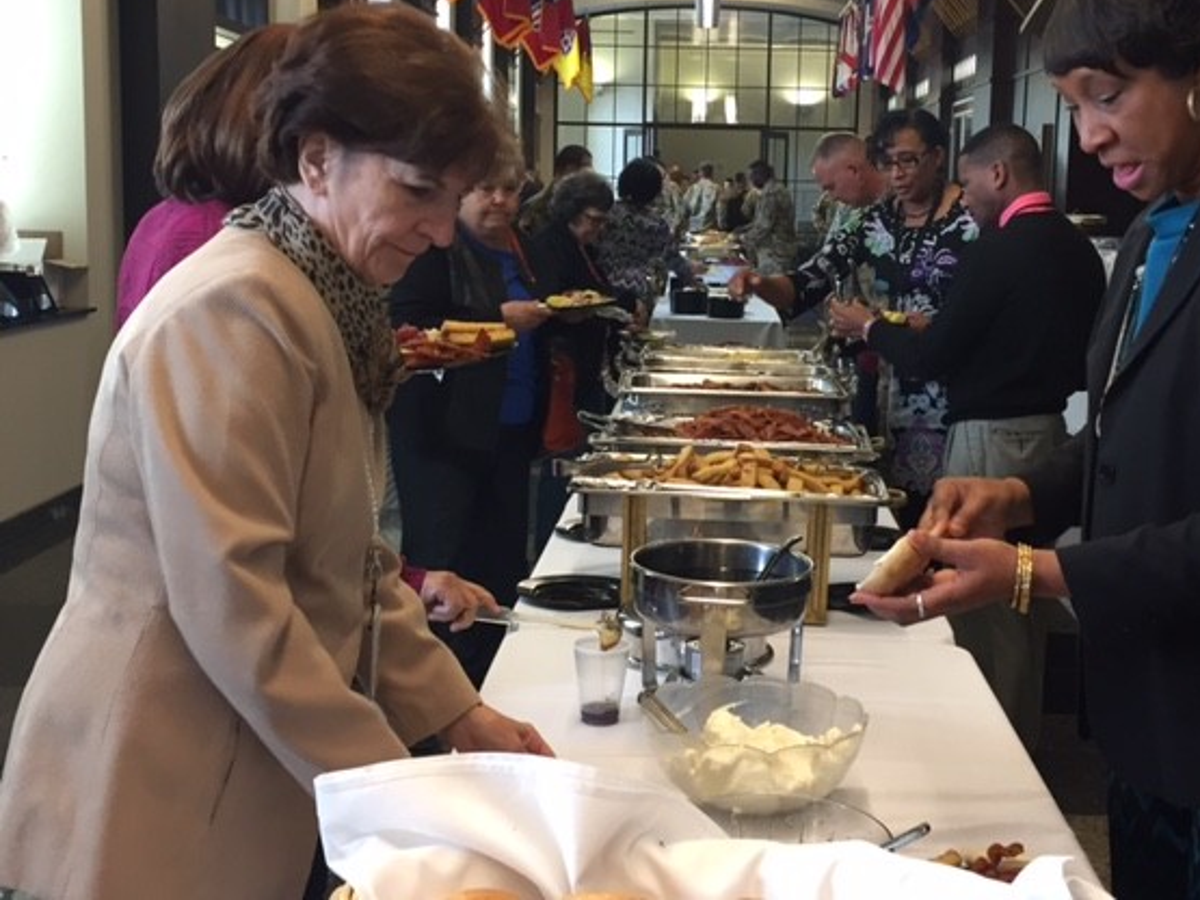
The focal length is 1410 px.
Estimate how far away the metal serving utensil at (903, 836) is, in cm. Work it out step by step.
Endpoints: (883, 848), (931, 825)
Physical size ≈ 5.0 cm
Apparent size = √((931 - 883)² + (848 - 825)²) = 53 px
Depth = focal length · physical size / apparent size = 1410 · 5.0 / 53 = 133.0 cm
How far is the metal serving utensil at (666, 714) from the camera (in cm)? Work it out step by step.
Endpoints: (644, 691), (679, 734)
Physical size ≈ 6.0 cm
Apparent size = √((679 - 644)² + (734 - 691)²) = 55 px
Depth = focal length · physical size / apparent size = 1410 · 6.0 / 55 = 153.8 cm
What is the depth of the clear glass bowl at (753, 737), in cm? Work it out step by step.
Endpoints: (644, 711), (867, 720)
Physical size ≈ 22.5 cm
Apparent size = √((867 - 644)² + (720 - 711)²) = 223 px
Depth = focal length · physical size / apparent size = 1410 · 22.5 / 223 = 142.3 cm
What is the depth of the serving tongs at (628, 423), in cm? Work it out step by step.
Endpoints: (579, 419), (677, 429)
Physical size ≈ 21.8 cm
Apparent size = √((677 - 579)² + (429 - 419)²) = 99 px
Depth = focal length · physical size / apparent size = 1410 · 21.8 / 99 = 310.5 cm
